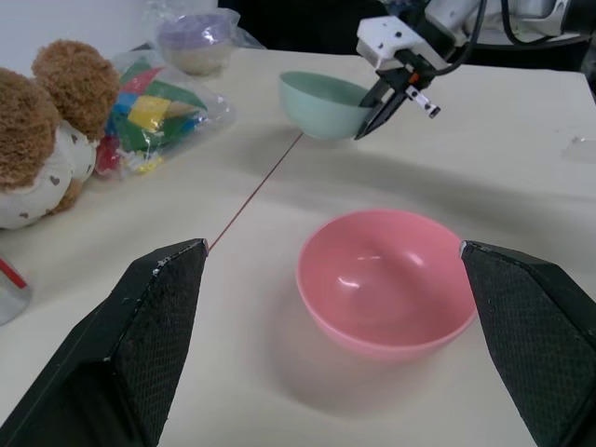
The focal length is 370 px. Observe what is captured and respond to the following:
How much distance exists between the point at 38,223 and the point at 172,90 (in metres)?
0.234

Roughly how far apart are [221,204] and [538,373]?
367 millimetres

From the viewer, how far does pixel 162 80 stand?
1.682ft

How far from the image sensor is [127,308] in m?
0.064

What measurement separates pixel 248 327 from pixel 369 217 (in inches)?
5.25

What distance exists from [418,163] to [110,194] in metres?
0.368

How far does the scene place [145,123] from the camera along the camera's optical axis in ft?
1.489

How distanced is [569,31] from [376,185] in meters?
0.215

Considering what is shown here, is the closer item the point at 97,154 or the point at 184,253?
the point at 184,253

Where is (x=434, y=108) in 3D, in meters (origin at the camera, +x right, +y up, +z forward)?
(0.139, 0.119, 0.374)

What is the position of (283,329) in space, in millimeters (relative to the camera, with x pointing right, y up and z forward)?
(-11, -81, 285)

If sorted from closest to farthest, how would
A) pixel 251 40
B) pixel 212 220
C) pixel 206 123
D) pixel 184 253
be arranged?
pixel 184 253 → pixel 212 220 → pixel 206 123 → pixel 251 40

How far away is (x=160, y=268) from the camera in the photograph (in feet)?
0.242

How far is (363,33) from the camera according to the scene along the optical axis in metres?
0.342

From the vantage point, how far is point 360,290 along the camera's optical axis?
0.305 m

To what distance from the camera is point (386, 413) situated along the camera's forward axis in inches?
9.26

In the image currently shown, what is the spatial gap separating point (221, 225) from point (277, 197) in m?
0.070

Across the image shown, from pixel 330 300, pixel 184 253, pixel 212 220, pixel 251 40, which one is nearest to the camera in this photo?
pixel 184 253

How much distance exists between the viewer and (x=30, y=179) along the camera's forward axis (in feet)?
1.098

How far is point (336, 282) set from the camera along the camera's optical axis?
30.5cm

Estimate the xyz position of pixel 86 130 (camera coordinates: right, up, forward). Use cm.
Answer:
(-22.7, 10.1, 38.9)

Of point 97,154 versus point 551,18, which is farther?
point 97,154

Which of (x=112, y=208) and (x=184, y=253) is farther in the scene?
(x=112, y=208)
